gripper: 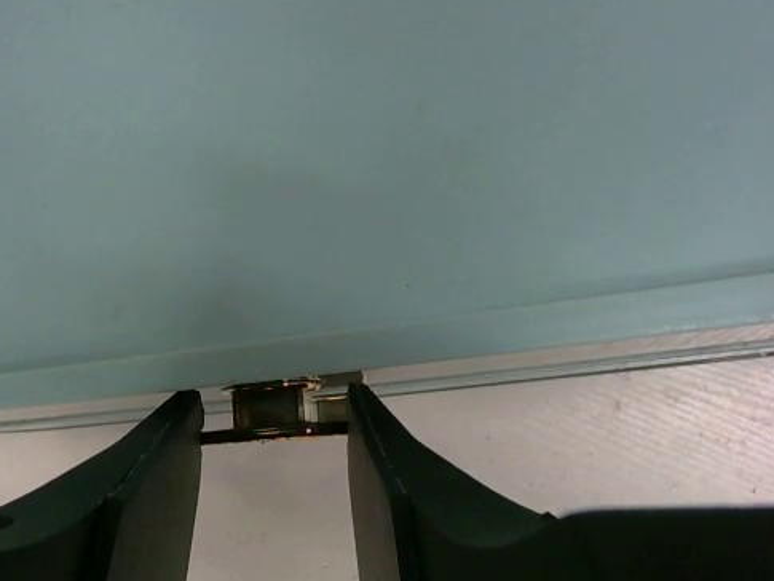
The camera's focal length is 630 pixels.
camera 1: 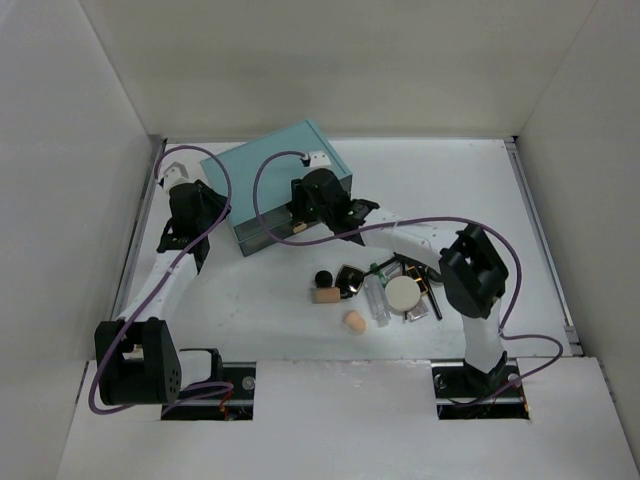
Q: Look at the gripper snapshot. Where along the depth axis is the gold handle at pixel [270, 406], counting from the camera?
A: Estimated at 5.8 inches.
